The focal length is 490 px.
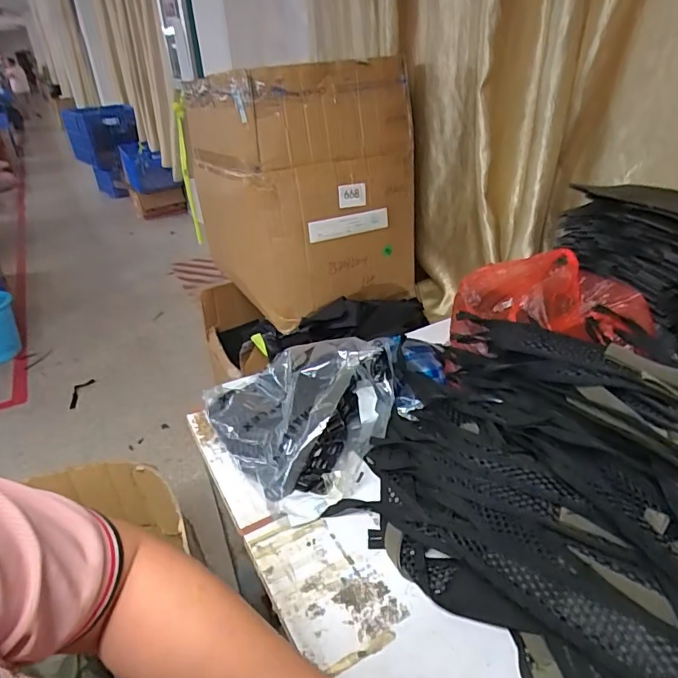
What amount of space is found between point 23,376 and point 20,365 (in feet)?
0.181

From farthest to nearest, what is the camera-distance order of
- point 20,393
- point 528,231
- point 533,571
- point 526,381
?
point 20,393 → point 528,231 → point 526,381 → point 533,571

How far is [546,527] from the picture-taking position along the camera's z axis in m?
0.475

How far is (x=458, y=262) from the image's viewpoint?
138.5 centimetres

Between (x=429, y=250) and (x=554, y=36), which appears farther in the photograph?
(x=429, y=250)

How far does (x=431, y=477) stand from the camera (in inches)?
21.78

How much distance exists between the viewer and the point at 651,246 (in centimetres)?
75.9

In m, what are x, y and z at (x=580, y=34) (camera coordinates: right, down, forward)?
(0.434, -0.547, 0.879)

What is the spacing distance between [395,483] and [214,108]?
3.031 feet

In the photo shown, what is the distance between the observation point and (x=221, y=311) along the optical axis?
1554 millimetres

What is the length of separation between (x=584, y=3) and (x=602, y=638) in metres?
0.985

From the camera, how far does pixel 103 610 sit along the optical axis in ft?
1.054

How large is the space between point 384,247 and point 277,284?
0.916 ft

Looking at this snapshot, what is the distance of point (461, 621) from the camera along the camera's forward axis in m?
0.480

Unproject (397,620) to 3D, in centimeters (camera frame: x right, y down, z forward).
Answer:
(5.8, 28.0, 48.7)

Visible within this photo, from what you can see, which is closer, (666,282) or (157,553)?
(157,553)

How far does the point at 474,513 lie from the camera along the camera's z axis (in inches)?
20.41

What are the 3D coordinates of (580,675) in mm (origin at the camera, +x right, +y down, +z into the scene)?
(202, 281, 408)

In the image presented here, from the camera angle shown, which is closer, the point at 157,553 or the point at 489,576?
the point at 157,553

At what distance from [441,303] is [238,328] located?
655mm

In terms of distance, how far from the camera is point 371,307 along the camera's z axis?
1.187m

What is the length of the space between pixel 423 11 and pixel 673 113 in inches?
24.55

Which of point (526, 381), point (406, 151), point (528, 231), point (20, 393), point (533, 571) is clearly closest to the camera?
point (533, 571)
